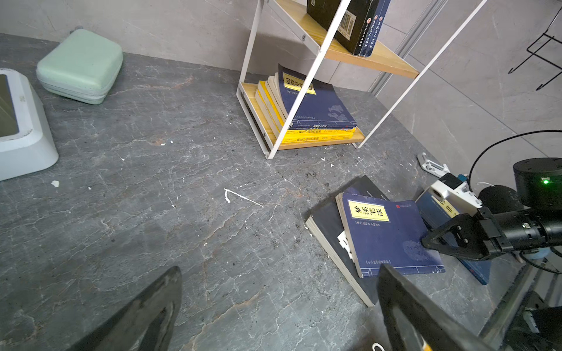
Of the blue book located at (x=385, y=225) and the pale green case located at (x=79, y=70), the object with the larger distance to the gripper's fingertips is the pale green case.
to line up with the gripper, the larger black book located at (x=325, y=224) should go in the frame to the left.
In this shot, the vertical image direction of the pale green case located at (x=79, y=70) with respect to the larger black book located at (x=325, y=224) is up.
